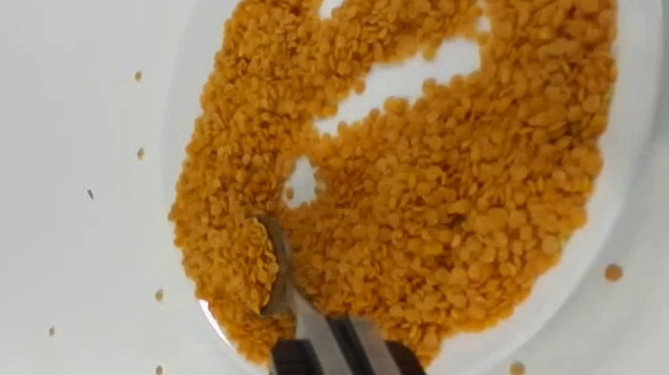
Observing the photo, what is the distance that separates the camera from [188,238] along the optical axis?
30.3 centimetres

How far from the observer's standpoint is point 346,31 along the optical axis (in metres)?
0.275

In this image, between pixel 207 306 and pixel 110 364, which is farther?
pixel 110 364

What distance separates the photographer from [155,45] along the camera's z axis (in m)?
0.365

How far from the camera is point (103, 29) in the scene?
0.397 metres

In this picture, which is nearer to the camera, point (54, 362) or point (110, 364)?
point (110, 364)

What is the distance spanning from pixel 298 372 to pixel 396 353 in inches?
0.86

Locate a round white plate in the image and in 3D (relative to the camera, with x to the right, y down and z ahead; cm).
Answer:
(638, 32), at (7.0, -3.6, 20.9)

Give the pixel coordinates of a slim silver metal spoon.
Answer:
[306,320]

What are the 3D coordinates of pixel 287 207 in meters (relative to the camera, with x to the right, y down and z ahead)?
(-0.018, 0.007, 0.291)

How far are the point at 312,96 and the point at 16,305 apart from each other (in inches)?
9.81

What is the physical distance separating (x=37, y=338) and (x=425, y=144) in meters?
0.269

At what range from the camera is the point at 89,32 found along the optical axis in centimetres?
40.5

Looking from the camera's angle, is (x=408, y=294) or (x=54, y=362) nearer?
(x=408, y=294)

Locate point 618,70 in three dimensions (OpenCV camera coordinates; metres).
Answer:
(0.067, -0.027, 0.214)

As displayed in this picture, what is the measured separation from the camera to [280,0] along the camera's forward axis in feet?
0.989

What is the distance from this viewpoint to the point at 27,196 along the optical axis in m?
0.435

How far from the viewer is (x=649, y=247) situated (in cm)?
21.4

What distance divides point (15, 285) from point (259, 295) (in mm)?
227
